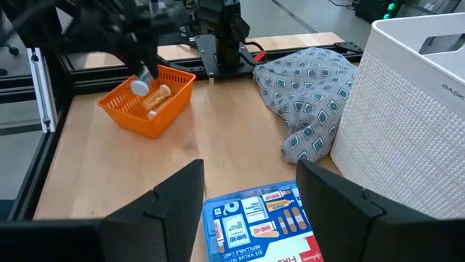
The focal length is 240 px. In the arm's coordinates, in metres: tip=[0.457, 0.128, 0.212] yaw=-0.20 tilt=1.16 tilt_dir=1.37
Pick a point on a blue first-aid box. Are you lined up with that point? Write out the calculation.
Blue first-aid box: at (265, 223)
Going straight down, the gripper lands: below the image
Gap right in the image ≈ 0.031 m
Gap up in the image ≈ 0.059 m
Image right, in the arm's axes = (cos(yaw), sin(yaw)) = (cos(-0.20), sin(-0.20)) = (0.980, -0.199)
Image up, in the arm's axes = (-sin(yaw), cos(yaw)) = (0.199, 0.980)
Move = gap right × image right + gap up × image up = 0.031 × (0.980, -0.199) + 0.059 × (0.199, 0.980) = (0.042, 0.052) m
New position = tip + move = (0.457, 0.128) + (0.042, 0.052) = (0.499, 0.180) m
Distance to move = √(0.042² + 0.052²) = 0.067 m
Lined up (within 0.02 m)? 0.067 ≥ 0.02, so no
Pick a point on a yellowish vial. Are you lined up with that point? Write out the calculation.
Yellowish vial: at (157, 92)
Going straight down, the gripper lands: below the image
Gap right in the image ≈ -0.159 m
Gap up in the image ≈ 0.327 m
Image right, in the arm's axes = (cos(yaw), sin(yaw)) = (cos(-0.20), sin(-0.20)) = (0.980, -0.199)
Image up, in the arm's axes = (-sin(yaw), cos(yaw)) = (0.199, 0.980)
Move = gap right × image right + gap up × image up = -0.159 × (0.980, -0.199) + 0.327 × (0.199, 0.980) = (-0.091, 0.352) m
New position = tip + move = (0.457, 0.128) + (-0.091, 0.352) = (0.366, 0.480) m
Distance to move = √((-0.091)² + 0.352²) = 0.364 m
Lined up (within 0.02 m)? 0.364 ≥ 0.02, so no
